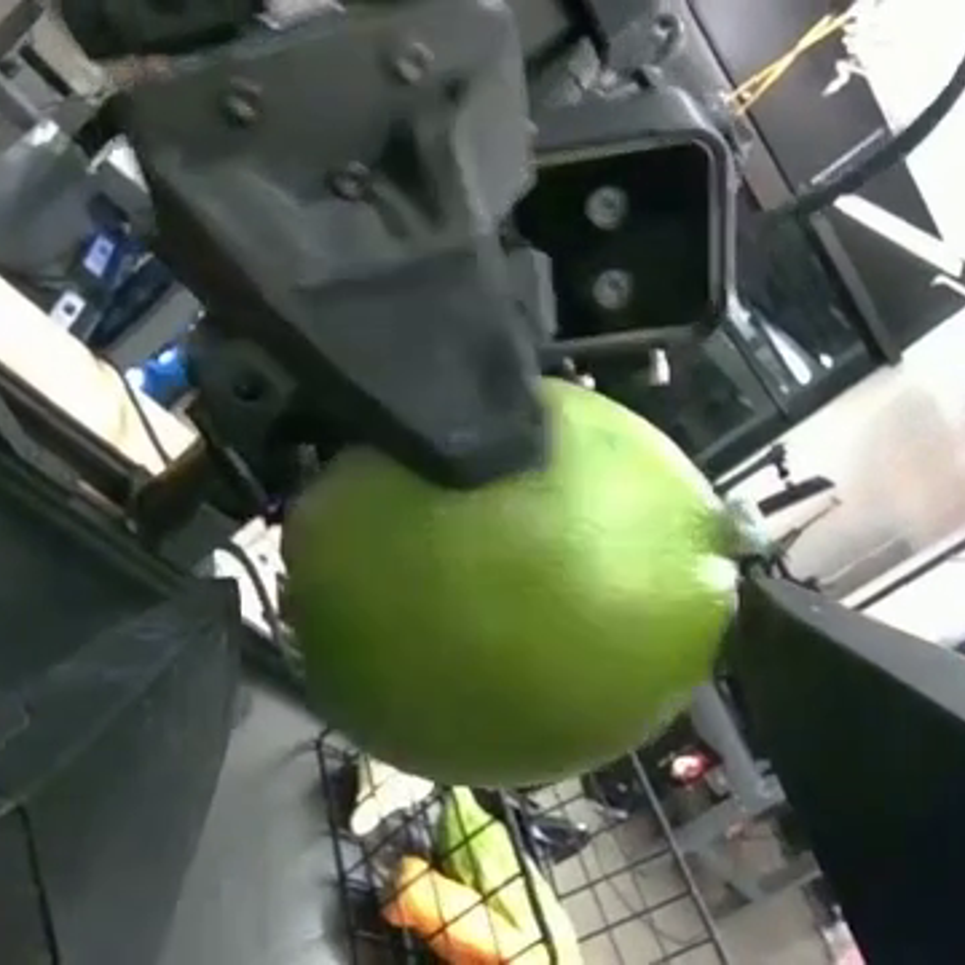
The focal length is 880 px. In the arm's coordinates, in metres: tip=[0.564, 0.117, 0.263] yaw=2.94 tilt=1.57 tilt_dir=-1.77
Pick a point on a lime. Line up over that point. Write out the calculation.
Lime: at (499, 617)
Going straight down, the gripper lands at: (515, 622)
Offset right in the picture ~ -0.003 m
Offset up in the picture ~ -0.004 m
Picture right, in the arm's axes = (cos(yaw), sin(yaw)) = (cos(2.94), sin(2.94)) = (-0.980, 0.200)
Picture up, in the arm's axes = (-sin(yaw), cos(yaw)) = (-0.200, -0.980)
Move = offset right * picture right + offset up * picture up = -0.003 * (-0.980, 0.200) + (-0.004) * (-0.200, -0.980) = (0.004, 0.003) m
New position = tip + move = (0.564, 0.117) + (0.004, 0.003) = (0.568, 0.120) m
Length of the move = sqrt(0.004**2 + 0.003**2) = 0.005 m
Lined up to begin with (within 0.02 m)? 0.005 < 0.02, so yes
